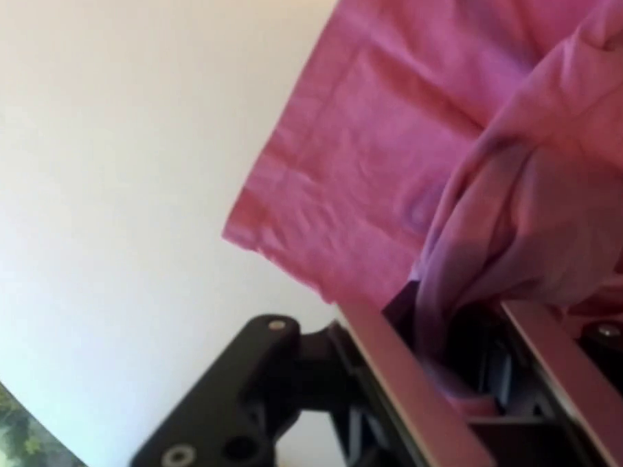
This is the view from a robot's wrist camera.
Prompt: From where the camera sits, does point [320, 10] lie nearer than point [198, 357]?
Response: yes

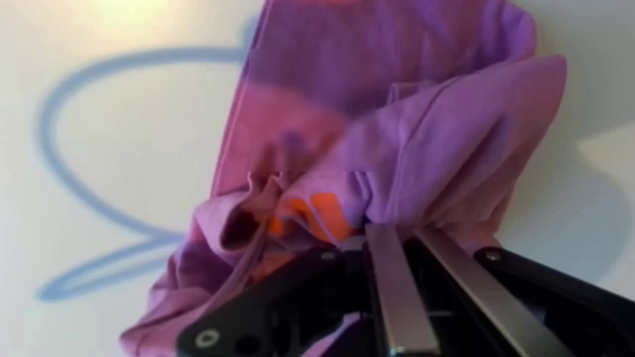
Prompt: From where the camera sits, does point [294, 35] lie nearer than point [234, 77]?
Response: yes

